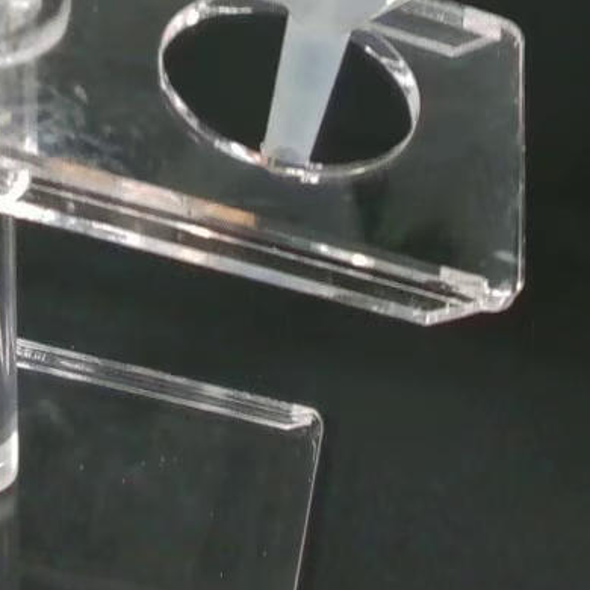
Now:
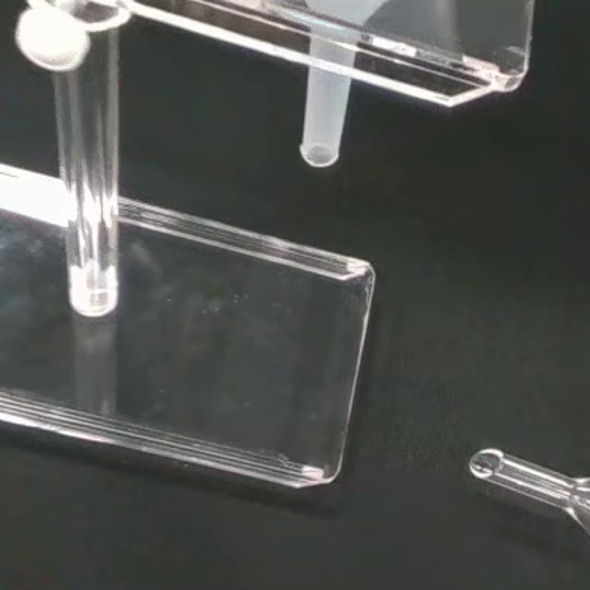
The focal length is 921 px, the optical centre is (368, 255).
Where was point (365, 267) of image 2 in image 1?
[311, 415]
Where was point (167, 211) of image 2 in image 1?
[81, 355]
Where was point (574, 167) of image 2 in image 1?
[533, 286]
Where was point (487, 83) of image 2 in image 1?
[472, 301]
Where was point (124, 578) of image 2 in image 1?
out of view
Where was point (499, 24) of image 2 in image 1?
[485, 223]
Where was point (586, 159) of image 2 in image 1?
[545, 277]
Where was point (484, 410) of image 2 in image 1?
[447, 582]
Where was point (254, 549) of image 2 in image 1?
out of view
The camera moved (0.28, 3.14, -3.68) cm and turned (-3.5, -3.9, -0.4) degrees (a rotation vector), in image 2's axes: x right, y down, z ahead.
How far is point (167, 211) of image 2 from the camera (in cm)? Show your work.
In image 1: (81, 355)
Lens distortion: small
Corrected for the turn = (81, 355) rotated by (3.5, 3.9, 0.4) degrees = (149, 295)
Parallax in y = 295 - 211 = 84 px
Pixels from centre = 295 - 255 = 40 px
Depth = (focal length * move down - pixels from centre * move ahead) / parallax = (921 * 3.14 - 40 * (-3.68)) / 84 = (2891.94 - (-147.2)) / 84 = 3039.14 / 84 = 36.2 cm
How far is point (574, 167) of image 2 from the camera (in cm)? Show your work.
In image 1: (533, 286)
Lens distortion: small
Corrected for the turn = (533, 286) rotated by (3.5, 3.9, 0.4) degrees = (599, 231)
Parallax in y = 231 - 167 = 64 px
Pixels from centre = 231 - 255 = -24 px
Depth = (focal length * move down - pixels from centre * move ahead) / parallax = (921 * 3.14 - (-24) * (-3.68)) / 64 = (2891.94 - 88.32) / 64 = 2803.62 / 64 = 43.8 cm
